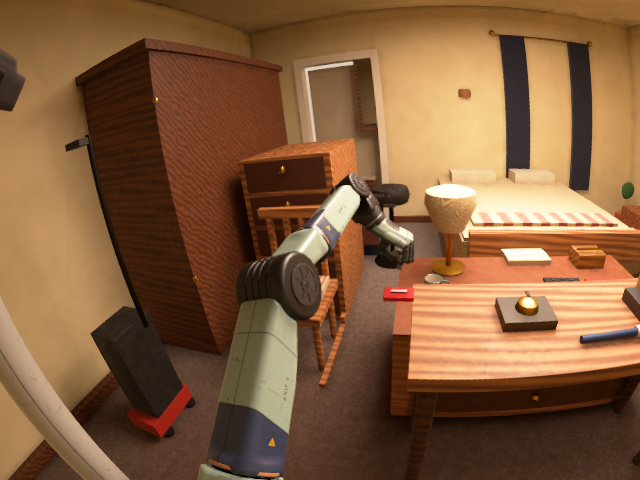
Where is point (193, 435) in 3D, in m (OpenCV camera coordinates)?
(-0.680, 1.050, 1.422)

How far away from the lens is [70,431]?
0.245m

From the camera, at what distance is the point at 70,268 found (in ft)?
5.094

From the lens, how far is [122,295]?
1.966 meters

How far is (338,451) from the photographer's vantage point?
130.2 cm

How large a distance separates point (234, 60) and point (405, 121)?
86.50 inches

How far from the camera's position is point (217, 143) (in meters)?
2.039

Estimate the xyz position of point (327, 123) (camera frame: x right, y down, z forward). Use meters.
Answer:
(0.097, -1.512, 4.004)

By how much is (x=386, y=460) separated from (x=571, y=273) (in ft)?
4.539

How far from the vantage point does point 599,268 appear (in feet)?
4.529

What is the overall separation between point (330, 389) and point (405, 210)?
2.790 metres

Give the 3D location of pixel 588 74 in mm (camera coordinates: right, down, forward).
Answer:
(3250, -2004, 2575)

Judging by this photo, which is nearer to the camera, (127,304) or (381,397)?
(381,397)

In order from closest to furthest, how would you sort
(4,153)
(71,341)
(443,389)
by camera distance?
1. (443,389)
2. (4,153)
3. (71,341)

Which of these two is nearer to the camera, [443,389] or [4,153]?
[443,389]

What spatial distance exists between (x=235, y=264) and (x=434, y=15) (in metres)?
3.447

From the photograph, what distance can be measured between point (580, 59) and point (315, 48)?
3.317m

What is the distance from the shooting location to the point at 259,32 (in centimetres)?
352.6

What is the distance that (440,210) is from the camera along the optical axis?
146.4cm

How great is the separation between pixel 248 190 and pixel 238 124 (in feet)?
1.981

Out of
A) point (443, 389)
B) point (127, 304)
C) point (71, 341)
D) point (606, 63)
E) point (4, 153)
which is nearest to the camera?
point (443, 389)

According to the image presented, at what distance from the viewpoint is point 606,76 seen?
2518mm

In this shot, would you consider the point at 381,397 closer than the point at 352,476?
No
